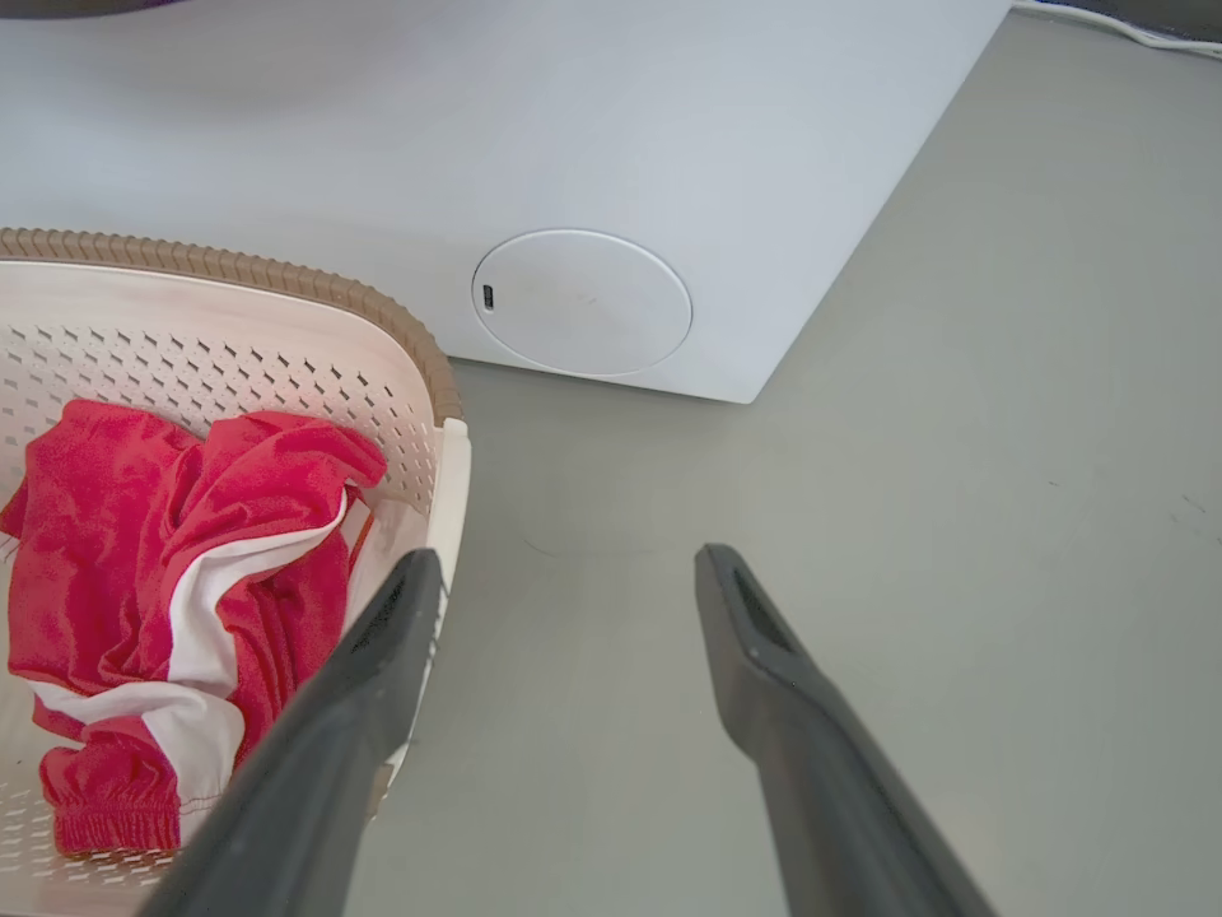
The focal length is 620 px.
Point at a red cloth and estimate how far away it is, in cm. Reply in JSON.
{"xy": [147, 530], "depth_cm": 28.9}
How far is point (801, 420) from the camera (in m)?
0.40
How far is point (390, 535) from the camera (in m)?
0.28
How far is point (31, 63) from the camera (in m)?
0.22
